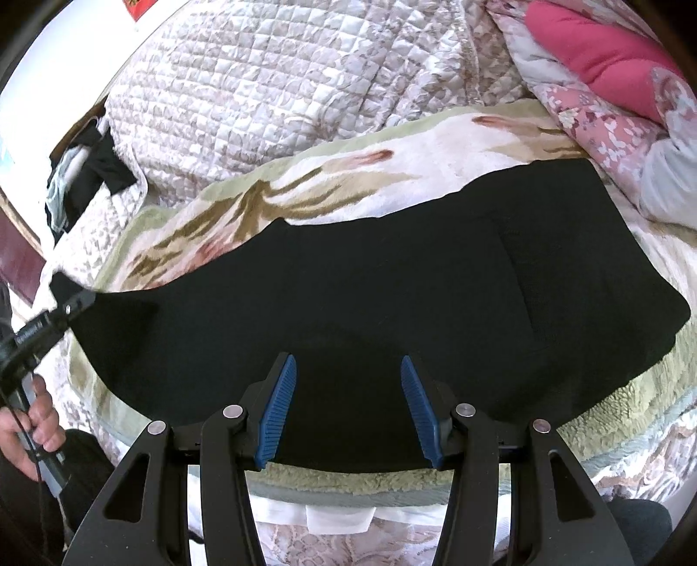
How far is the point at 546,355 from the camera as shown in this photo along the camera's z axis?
10.7 centimetres

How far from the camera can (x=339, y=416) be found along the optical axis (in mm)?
145

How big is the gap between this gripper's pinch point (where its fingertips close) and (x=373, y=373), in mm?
29

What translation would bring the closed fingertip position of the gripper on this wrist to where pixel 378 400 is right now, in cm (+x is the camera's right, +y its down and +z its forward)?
(1.7, 2.5, 1.3)

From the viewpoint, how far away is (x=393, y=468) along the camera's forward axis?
0.122 metres

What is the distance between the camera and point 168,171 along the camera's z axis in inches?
18.69

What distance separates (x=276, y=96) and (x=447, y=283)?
457 millimetres

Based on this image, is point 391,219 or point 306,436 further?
point 391,219

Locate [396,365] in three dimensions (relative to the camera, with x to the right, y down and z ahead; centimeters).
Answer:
(2.8, 4.2, 14.9)

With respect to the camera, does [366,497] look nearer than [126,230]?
Yes

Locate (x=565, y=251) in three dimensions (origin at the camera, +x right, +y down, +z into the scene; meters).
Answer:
(0.130, -0.024, 0.118)

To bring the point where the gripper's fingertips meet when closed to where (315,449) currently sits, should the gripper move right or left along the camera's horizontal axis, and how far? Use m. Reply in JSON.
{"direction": "left", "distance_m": 0.020}

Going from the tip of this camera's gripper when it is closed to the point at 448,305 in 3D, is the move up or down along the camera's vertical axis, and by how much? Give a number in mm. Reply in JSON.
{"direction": "up", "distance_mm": 28}

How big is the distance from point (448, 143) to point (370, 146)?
122 millimetres

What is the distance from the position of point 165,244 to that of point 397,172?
398 millimetres

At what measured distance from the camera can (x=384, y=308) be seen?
0.171 meters

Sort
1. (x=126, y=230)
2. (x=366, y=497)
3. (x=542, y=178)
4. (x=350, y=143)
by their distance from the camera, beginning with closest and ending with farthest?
(x=366, y=497) < (x=542, y=178) < (x=350, y=143) < (x=126, y=230)

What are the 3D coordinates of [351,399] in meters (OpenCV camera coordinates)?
(0.003, 0.062, 0.148)

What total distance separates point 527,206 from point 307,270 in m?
0.176

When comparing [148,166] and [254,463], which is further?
[148,166]

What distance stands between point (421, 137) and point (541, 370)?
0.332m

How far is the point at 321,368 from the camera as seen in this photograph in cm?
16.4

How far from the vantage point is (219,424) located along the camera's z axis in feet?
0.222

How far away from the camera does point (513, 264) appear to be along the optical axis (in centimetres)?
13.8

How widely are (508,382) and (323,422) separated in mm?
106

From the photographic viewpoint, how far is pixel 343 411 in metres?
0.145

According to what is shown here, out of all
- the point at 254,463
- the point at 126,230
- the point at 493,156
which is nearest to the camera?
the point at 254,463
